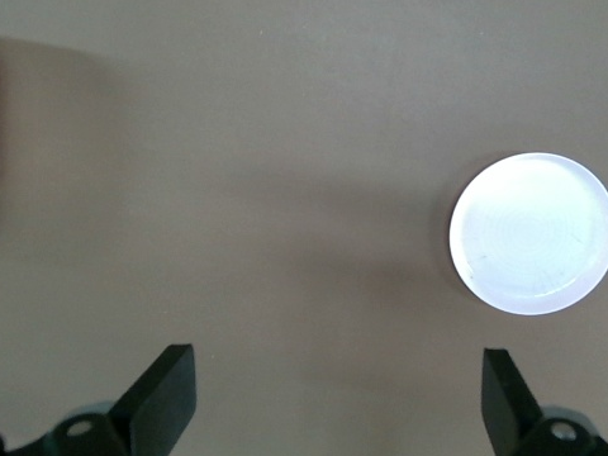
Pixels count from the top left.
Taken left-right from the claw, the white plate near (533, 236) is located 8 in to the right.
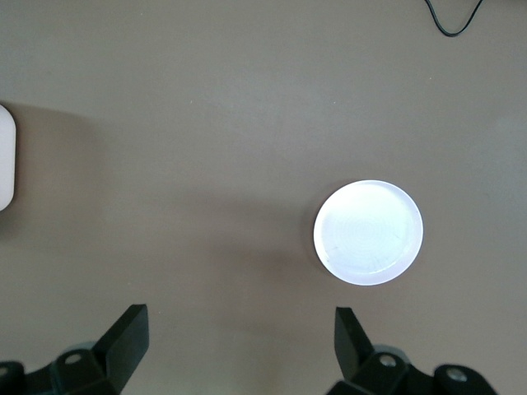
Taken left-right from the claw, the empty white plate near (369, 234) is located 8 in to the right.
